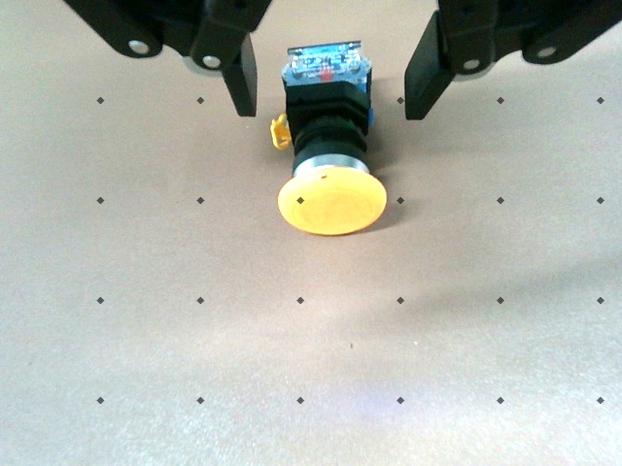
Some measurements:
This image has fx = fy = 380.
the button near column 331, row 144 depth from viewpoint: 131 millimeters
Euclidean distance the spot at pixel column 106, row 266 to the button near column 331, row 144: 105 millimeters
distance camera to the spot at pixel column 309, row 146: 135 millimeters
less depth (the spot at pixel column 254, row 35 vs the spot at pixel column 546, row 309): The spot at pixel column 546, row 309
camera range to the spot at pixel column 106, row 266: 155 millimeters
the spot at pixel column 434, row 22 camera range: 122 millimeters
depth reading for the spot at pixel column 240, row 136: 177 millimeters
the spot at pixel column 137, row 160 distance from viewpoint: 178 millimeters
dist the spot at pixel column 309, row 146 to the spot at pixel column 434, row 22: 57 millimeters
